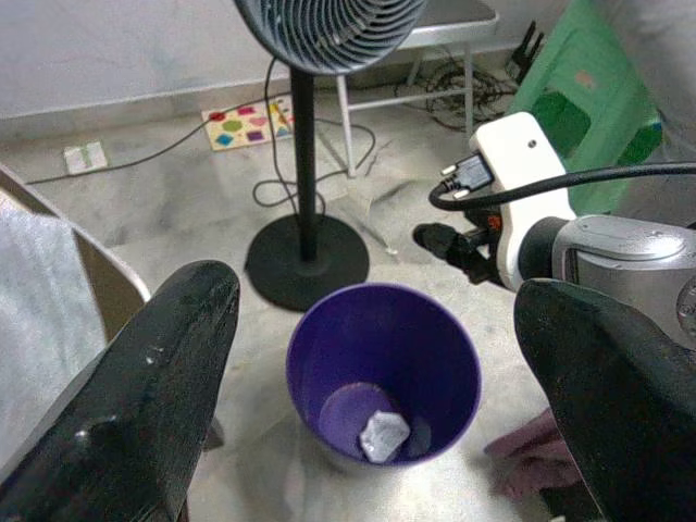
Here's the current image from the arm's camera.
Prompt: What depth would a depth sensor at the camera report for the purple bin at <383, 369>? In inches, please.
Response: I'd estimate 33 inches.

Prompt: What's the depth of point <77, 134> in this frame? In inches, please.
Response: It's roughly 48 inches from the lens.

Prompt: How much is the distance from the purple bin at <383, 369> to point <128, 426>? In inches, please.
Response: It's about 32 inches.

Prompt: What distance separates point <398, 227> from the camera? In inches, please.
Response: That's 45 inches.

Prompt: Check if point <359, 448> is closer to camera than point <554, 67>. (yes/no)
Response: Yes.

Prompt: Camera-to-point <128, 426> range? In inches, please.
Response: Its depth is about 2 inches.

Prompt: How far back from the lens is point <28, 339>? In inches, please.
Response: About 7 inches from the camera.

